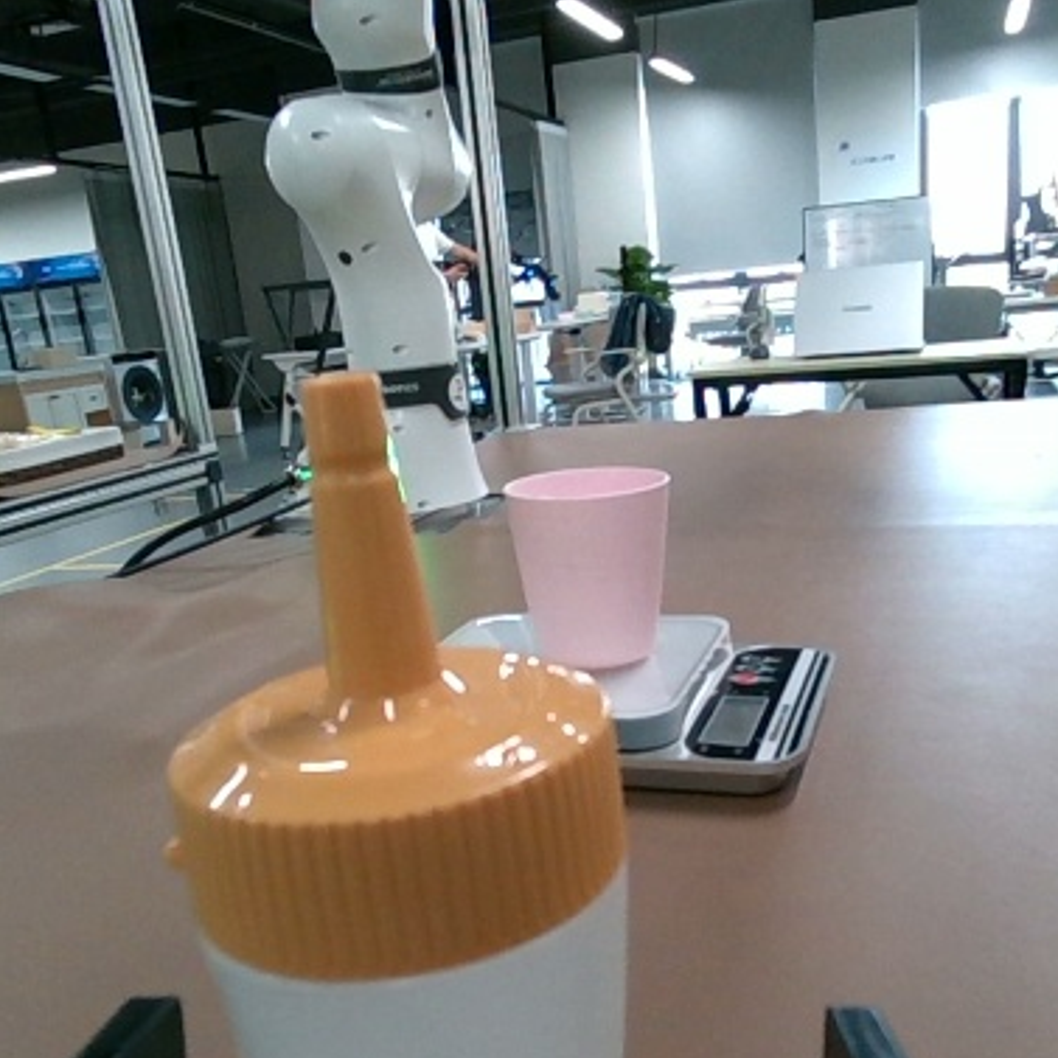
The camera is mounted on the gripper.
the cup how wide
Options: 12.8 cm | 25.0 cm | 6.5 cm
6.5 cm
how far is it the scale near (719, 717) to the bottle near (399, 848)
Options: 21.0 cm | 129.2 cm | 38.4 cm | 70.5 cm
38.4 cm
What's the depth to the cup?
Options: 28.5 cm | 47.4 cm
47.4 cm
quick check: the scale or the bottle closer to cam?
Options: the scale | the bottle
the bottle
